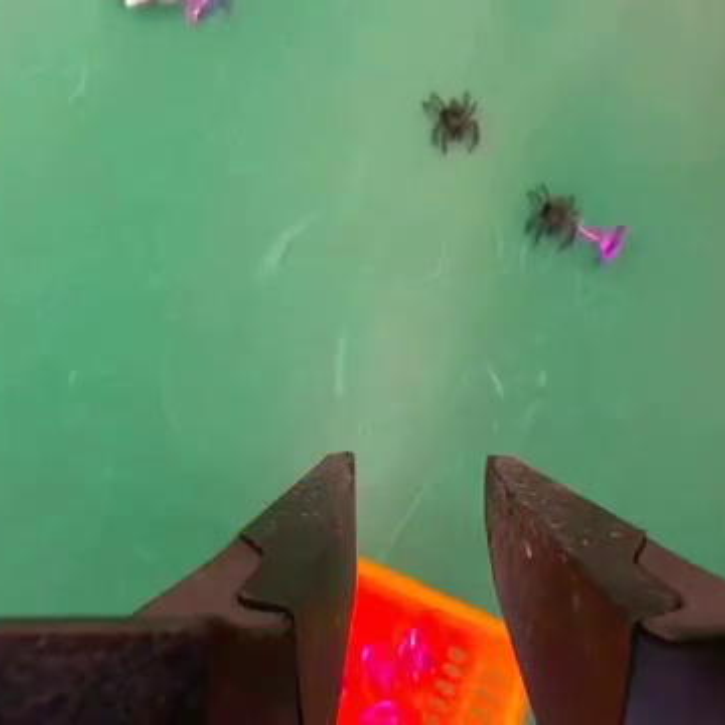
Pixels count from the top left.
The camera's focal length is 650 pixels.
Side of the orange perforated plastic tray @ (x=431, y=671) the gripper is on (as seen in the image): left
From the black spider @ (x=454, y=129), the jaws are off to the left as seen in the photo.
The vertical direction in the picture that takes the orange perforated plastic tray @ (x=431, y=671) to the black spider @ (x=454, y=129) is up.
